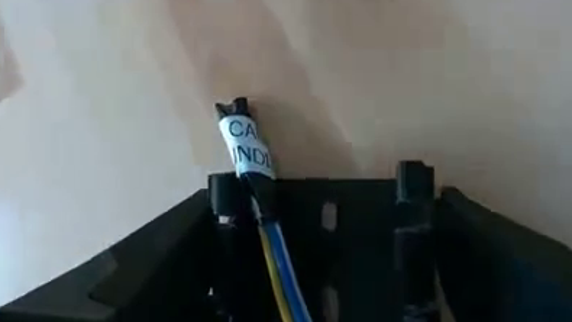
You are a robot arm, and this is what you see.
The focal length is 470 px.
Taking 50 millimetres as the threshold, is the spot at (445, 2) beyond it from the camera? Write 1 for yes and 0 for no.
1
Distance from camera: which is greater, the spot at (524, 302) or the spot at (487, 2)?
the spot at (487, 2)
Does the spot at (491, 292) or the spot at (42, 160) sit farther from the camera?
the spot at (42, 160)
Along the viewing direction, how far away is the spot at (116, 125)?
141 millimetres
I need to know if the spot at (333, 155) is closer than 92 millimetres to the camera. Write 1 for yes and 0 for no.
0
